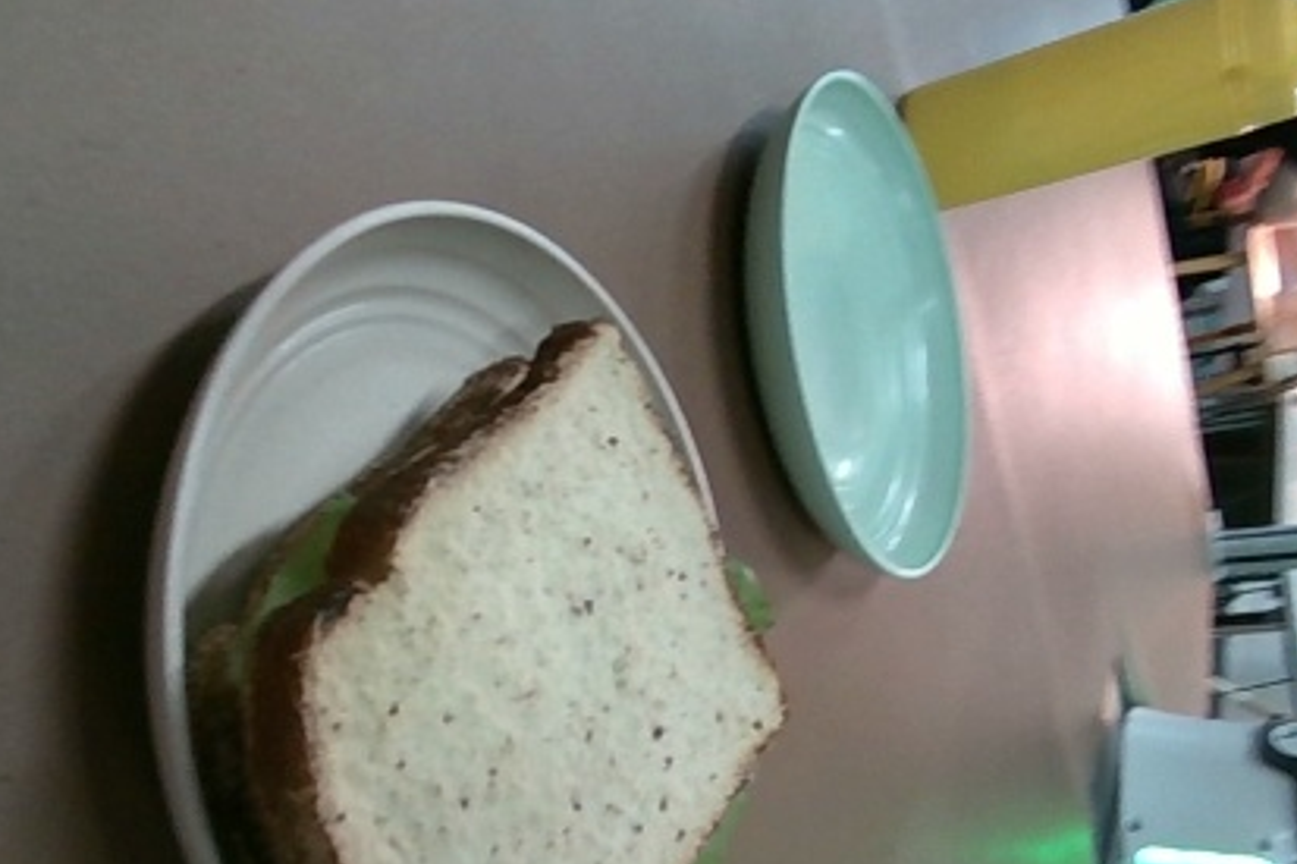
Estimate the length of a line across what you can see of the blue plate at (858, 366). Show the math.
Real span ≈ 19.7 cm
Edges: (815, 85), (892, 572)
Span in pixels = √((892 − 815)² + (572 − 85)²) = 493 px
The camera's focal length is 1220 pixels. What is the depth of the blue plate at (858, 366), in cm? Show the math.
Depth = focal length × real span / span in pixels = 1220 × 19.7 / 493 = 48.8 cm
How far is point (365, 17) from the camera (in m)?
0.296
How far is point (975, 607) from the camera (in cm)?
66.1
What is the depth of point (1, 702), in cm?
20.7
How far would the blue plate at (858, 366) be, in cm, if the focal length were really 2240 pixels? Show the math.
Depth = focal length × real span / span in pixels = 2240 × 19.7 / 493 = 89.5 cm
